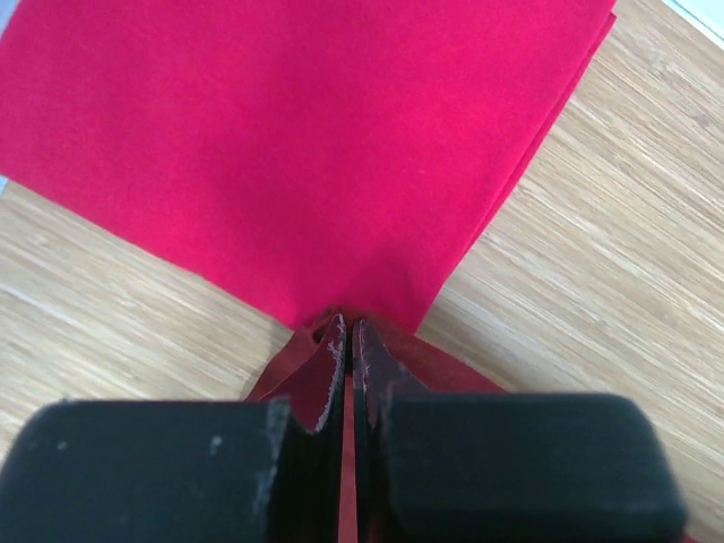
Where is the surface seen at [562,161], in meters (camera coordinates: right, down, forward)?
(0.099, -0.056, 0.219)

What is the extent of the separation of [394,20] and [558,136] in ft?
0.32

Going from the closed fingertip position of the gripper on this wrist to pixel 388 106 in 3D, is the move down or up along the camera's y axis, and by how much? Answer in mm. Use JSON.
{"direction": "up", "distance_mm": 94}

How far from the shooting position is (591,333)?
0.24 meters

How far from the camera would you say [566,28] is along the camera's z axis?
199 millimetres

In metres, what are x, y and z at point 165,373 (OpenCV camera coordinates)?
(-0.101, 0.051, 0.226)

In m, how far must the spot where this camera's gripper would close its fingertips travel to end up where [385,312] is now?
0.07

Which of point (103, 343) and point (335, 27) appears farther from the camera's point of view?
point (103, 343)

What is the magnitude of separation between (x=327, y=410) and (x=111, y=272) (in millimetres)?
183

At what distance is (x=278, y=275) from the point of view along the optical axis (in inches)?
8.35

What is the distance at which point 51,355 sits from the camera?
220 mm

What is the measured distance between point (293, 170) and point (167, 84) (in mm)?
66

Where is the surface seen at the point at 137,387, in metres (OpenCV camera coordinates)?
(-0.116, 0.058, 0.226)

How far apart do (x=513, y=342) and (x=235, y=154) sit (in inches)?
6.58

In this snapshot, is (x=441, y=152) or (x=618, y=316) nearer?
(x=441, y=152)

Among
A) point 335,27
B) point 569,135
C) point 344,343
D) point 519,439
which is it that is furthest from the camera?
point 569,135

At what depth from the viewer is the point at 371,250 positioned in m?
0.21

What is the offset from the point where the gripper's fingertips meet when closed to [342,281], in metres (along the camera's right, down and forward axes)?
(-0.007, -0.015, 0.065)

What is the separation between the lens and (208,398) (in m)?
0.23

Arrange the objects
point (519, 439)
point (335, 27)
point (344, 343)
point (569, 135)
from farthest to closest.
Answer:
1. point (569, 135)
2. point (335, 27)
3. point (344, 343)
4. point (519, 439)

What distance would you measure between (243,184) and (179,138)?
0.04 metres

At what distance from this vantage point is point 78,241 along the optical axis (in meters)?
0.21

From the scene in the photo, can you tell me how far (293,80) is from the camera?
0.647ft

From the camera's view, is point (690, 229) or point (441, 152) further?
point (690, 229)

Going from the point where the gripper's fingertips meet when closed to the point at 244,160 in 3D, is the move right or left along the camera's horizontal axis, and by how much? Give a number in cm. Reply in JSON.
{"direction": "left", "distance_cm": 5.0}

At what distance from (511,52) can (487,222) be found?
7.8cm

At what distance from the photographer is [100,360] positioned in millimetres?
222
